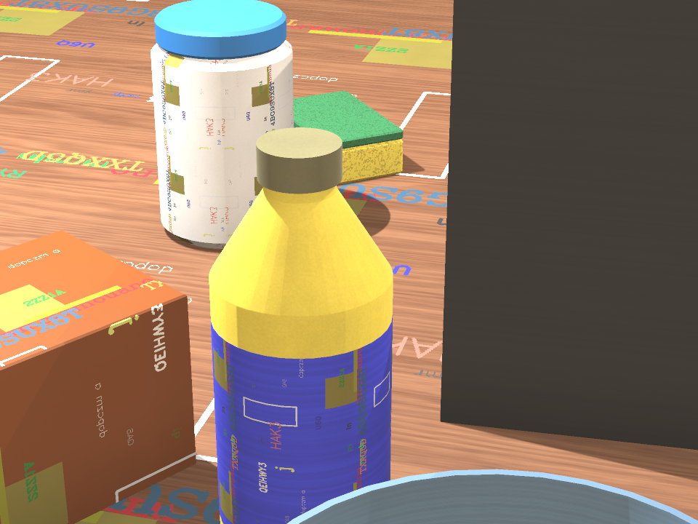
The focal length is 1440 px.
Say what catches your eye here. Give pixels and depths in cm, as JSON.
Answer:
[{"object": "bottle", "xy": [299, 340], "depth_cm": 49.6}]

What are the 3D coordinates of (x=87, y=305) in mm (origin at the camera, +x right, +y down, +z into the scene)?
(-104, 17, 573)

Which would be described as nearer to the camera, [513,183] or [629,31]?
[629,31]

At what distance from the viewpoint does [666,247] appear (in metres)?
0.591

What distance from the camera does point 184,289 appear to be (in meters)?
0.769

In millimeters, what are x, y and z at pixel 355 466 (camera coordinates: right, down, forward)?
(2, 75, 526)

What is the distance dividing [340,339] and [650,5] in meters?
0.179

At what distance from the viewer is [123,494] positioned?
59.3cm

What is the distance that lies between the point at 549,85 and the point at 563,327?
0.108m

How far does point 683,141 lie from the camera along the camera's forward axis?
22.48 inches

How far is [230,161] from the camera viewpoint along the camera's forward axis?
2.578ft

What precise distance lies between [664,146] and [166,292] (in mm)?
208

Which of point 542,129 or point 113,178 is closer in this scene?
point 542,129

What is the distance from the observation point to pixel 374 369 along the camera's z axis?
1.693 ft

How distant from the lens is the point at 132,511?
0.587 m

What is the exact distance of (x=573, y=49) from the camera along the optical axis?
0.564m

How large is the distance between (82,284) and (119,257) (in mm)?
215

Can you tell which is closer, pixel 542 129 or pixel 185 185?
pixel 542 129
